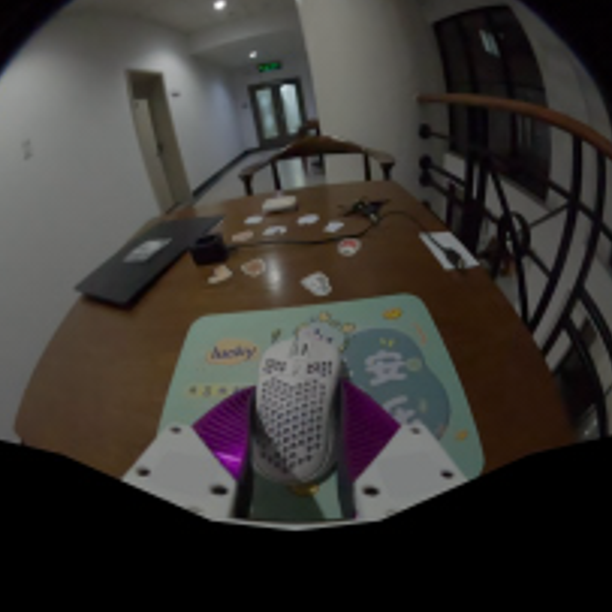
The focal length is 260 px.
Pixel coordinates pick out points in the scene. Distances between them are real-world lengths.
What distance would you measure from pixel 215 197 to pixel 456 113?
11.771 feet

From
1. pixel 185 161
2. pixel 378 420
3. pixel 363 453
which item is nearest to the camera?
pixel 363 453

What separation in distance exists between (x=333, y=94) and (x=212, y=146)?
153.04 inches

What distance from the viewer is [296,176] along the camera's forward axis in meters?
3.634

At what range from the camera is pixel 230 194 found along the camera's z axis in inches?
131.49

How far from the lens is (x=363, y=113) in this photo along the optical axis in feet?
3.738

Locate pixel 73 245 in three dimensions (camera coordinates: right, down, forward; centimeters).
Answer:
(-175.1, -42.6, 135.3)

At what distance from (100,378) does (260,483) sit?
0.227 metres

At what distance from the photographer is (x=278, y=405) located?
14.0 cm

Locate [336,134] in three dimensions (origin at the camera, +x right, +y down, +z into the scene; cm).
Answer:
(19.5, -104.5, 136.1)

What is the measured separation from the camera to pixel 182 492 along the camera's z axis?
6.0 cm

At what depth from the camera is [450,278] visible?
28.9 cm

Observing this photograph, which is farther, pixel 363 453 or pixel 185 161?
pixel 185 161

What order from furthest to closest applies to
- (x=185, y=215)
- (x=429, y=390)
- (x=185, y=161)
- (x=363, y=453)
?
(x=185, y=161), (x=185, y=215), (x=429, y=390), (x=363, y=453)

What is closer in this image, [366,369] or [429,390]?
[429,390]

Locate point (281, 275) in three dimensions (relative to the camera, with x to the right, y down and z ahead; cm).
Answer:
(-3.1, -3.9, 33.9)

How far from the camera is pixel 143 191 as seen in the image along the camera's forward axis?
7.432 feet

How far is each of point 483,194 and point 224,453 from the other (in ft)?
3.631

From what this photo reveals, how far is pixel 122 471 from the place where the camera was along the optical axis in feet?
0.486

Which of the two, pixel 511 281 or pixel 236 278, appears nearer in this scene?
pixel 236 278

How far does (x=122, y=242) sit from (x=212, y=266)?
7.615 ft

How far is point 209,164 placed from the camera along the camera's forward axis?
3.999m

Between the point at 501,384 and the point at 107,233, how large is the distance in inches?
101.63
